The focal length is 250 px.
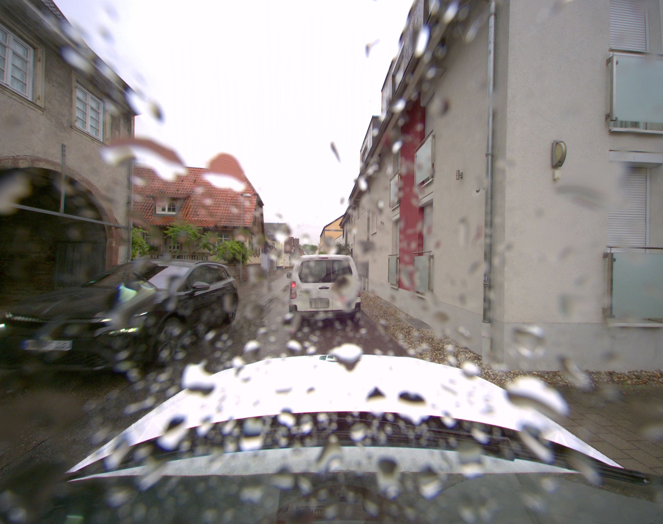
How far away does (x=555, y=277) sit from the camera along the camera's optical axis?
3744mm

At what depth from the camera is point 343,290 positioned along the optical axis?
232 inches

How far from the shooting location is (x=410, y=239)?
7421 mm

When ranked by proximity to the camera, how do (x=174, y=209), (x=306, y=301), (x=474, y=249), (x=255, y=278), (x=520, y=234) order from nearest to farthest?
(x=520, y=234)
(x=474, y=249)
(x=306, y=301)
(x=174, y=209)
(x=255, y=278)

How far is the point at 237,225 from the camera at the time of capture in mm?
18891

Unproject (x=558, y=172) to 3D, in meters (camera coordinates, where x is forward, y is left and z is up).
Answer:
(3.73, -3.35, 1.31)

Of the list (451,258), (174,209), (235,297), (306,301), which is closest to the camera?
(451,258)

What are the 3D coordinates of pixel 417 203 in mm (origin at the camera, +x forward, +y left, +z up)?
(6967, -2269, 1597)

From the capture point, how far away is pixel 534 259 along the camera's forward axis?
3726 millimetres

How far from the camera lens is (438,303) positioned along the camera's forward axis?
18.9ft

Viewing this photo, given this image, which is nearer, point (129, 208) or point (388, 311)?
point (388, 311)

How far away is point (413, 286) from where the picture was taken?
698cm

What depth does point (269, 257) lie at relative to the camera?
4218cm

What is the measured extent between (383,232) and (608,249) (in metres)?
7.28

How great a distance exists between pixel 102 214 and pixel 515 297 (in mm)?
11240

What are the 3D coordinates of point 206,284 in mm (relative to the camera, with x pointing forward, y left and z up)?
(5029, 2620, -477)

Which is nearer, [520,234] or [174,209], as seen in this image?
[520,234]

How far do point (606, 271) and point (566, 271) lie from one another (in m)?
0.51

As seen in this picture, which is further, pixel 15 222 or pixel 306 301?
pixel 15 222

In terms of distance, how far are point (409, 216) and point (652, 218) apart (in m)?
4.62

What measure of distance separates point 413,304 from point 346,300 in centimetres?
235

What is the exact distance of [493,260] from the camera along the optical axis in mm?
3852

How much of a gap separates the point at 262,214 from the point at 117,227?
724 inches
